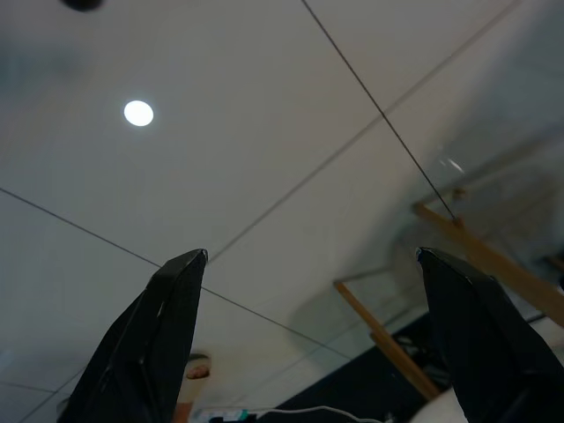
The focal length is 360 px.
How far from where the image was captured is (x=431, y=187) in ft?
3.256

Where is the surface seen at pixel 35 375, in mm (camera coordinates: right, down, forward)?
(-619, 422, 899)

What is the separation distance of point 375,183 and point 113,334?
899mm

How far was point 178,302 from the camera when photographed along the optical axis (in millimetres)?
87

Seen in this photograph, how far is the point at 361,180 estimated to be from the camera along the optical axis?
2.977 ft

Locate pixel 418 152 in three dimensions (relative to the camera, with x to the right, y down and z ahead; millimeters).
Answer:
(349, -141, 916)

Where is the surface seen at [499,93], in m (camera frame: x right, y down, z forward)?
(0.540, -0.283, 0.886)

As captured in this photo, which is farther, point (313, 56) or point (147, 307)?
point (313, 56)

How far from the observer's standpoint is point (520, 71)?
2.856 ft

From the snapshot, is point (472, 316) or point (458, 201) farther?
point (458, 201)

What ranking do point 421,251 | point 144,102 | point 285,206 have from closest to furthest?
point 421,251
point 144,102
point 285,206

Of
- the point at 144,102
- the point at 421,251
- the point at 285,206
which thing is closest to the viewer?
the point at 421,251

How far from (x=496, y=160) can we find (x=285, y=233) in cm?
64.8

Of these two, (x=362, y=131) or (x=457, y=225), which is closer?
(x=362, y=131)

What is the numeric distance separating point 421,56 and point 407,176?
30.1cm

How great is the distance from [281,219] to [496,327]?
825mm

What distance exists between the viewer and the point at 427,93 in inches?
32.63

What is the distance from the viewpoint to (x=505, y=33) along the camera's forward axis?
0.815m

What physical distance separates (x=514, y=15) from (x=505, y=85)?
0.153 meters

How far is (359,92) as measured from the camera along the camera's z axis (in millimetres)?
760

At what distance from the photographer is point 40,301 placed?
781 mm

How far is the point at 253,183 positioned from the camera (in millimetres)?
797

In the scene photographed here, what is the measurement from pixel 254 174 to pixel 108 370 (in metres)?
0.724
